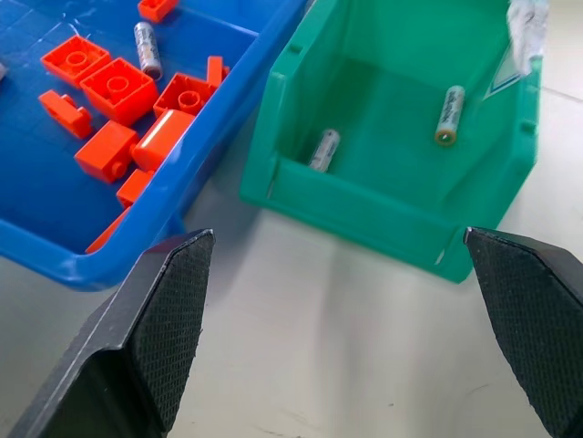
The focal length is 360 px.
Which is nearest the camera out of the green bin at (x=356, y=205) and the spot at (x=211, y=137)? The spot at (x=211, y=137)
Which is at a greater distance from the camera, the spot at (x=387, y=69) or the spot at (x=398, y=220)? The spot at (x=387, y=69)
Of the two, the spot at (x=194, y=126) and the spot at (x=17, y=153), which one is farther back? The spot at (x=17, y=153)
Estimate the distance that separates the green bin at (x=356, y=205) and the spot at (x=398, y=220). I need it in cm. Approx. 2.3 centimeters
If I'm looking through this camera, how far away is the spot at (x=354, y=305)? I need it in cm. Approx. 18.8 centimeters
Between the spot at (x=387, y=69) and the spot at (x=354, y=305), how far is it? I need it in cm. Approx. 18.3 centimeters
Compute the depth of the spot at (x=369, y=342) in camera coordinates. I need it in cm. Approx. 18.0 centimeters
